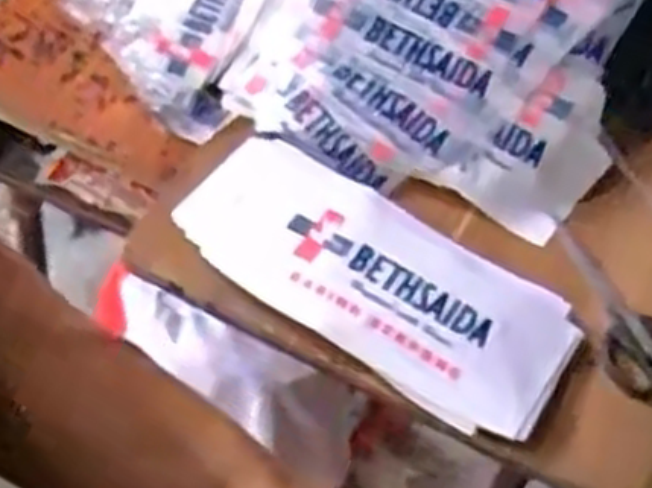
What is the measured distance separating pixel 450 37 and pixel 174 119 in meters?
0.234

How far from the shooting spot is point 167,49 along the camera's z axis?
86.7 cm

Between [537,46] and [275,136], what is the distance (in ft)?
0.709

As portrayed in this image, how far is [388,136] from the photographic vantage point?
82.3 cm

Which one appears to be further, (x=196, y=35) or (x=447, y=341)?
(x=196, y=35)

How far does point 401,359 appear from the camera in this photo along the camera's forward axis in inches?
28.09

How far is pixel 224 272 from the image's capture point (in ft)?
2.459

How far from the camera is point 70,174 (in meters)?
0.975

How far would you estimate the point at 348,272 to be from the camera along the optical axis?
742mm

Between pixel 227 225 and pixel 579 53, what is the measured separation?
1.008ft

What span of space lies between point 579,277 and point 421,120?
0.166 m

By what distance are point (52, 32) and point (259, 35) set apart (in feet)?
0.643

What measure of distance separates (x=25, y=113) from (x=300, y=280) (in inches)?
11.90

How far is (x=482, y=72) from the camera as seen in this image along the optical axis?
2.728 ft

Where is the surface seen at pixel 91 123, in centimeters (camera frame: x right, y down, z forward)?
(-19.3, -9.9, 85.4)

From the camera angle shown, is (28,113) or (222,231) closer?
(222,231)

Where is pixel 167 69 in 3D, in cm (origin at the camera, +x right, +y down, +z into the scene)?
(-13.2, -14.6, 86.7)

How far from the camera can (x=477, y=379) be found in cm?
70.7

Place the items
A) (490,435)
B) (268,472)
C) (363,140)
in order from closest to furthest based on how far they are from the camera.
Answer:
1. (268,472)
2. (490,435)
3. (363,140)

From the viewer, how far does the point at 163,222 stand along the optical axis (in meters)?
0.785

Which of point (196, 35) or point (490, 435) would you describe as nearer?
point (490, 435)

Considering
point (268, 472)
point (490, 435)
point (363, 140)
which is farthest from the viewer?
point (363, 140)

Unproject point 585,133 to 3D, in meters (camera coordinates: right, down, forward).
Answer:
(0.200, -0.086, 0.825)
